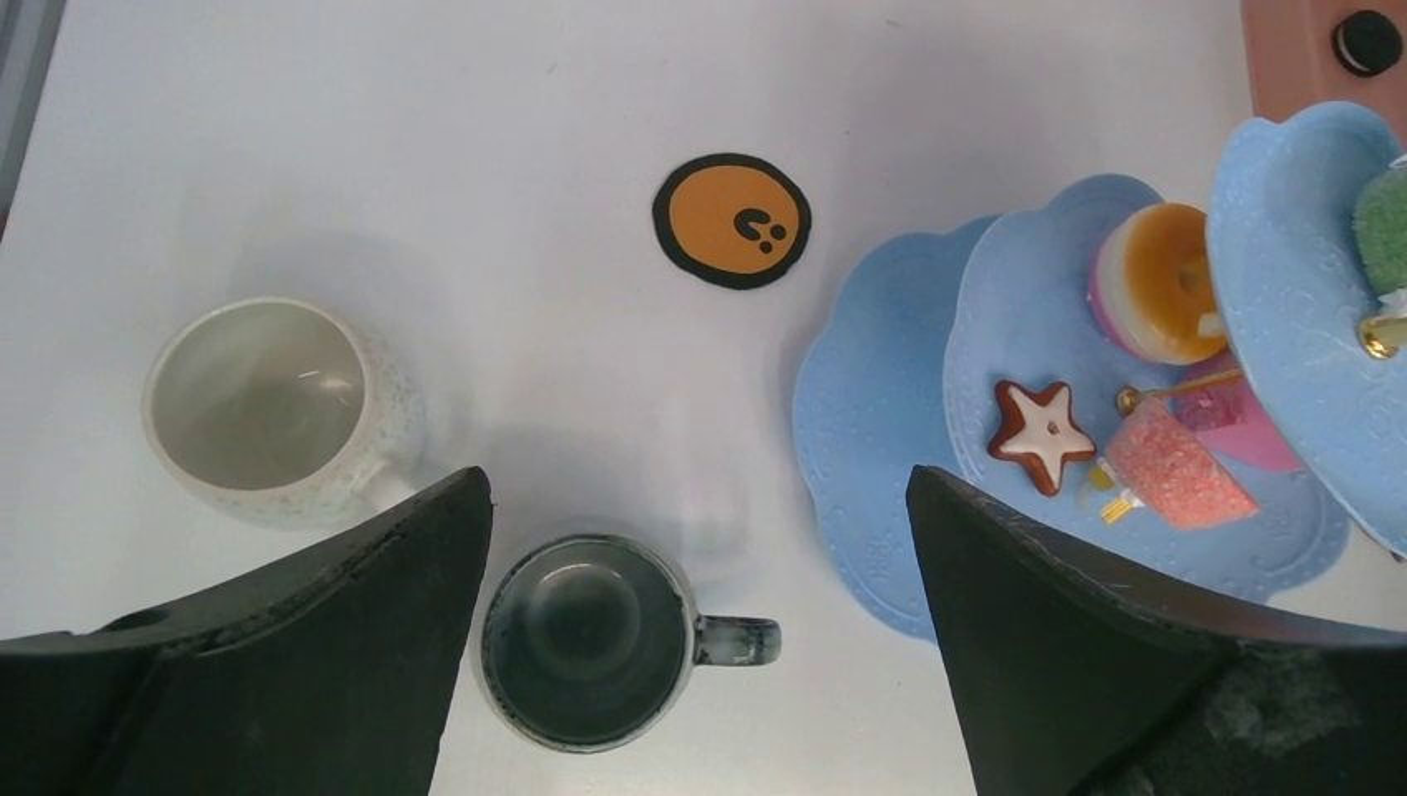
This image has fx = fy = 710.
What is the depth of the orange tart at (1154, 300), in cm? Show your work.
Real span ≈ 6.5 cm
Edges: (1139, 212), (1165, 364)
Span in pixels = sqrt((1165 - 1139)^2 + (364 - 212)^2) = 154 px
Distance from the camera = focal length * real span / span in pixels = 710 * 6.5 / 154 = 30.0 cm
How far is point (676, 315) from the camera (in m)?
0.387
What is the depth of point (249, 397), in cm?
31.2
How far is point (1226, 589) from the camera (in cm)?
29.2
